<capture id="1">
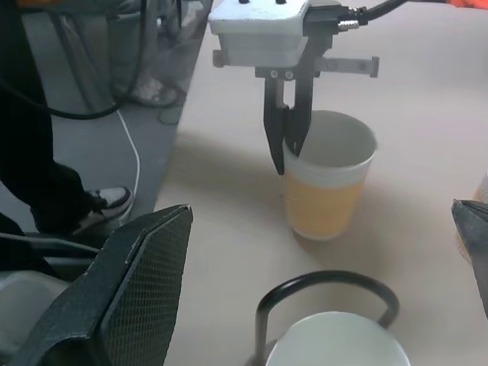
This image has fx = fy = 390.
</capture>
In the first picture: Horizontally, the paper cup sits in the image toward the right.
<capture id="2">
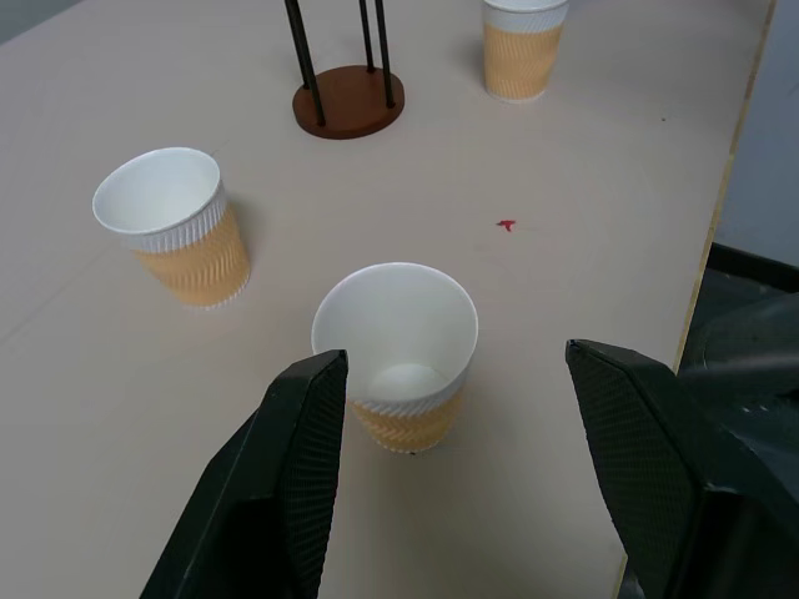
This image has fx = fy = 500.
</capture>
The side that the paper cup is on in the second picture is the left.
